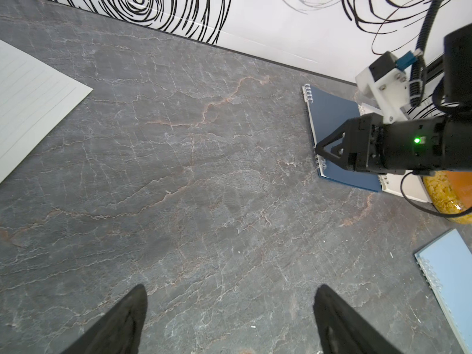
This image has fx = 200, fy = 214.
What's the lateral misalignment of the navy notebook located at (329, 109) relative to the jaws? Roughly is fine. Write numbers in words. Right by two hundred eight millimetres.
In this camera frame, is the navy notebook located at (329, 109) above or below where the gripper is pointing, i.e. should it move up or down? Up.
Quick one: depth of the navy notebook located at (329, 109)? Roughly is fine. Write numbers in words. Four hundred twenty-two millimetres.
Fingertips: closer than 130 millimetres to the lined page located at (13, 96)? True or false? False.
